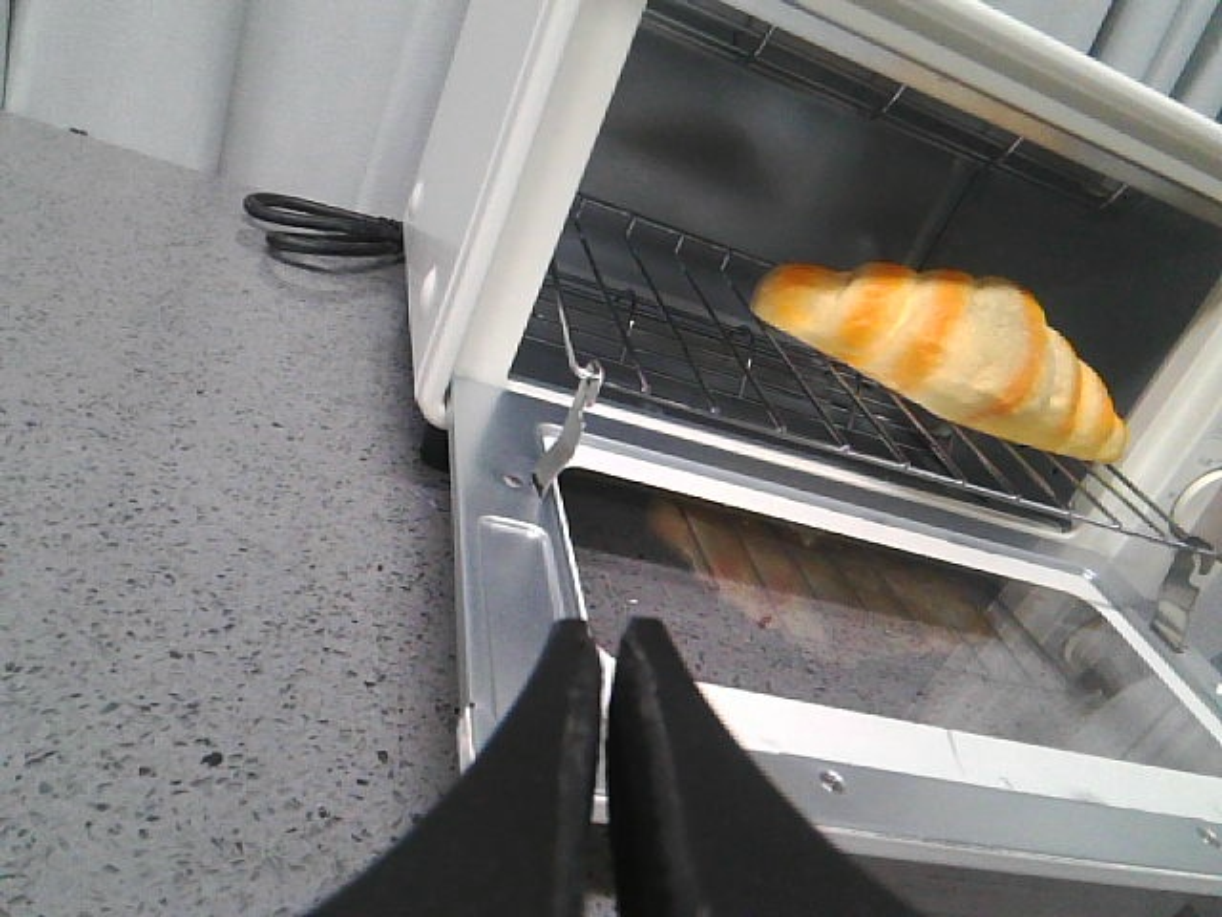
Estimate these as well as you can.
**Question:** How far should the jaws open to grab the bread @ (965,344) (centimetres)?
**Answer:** About 5.1 centimetres, judging by the image.

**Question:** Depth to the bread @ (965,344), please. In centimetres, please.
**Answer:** Close to 33.5 centimetres.

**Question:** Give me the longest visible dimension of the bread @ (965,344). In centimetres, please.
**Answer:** Estimated 13.6 centimetres.

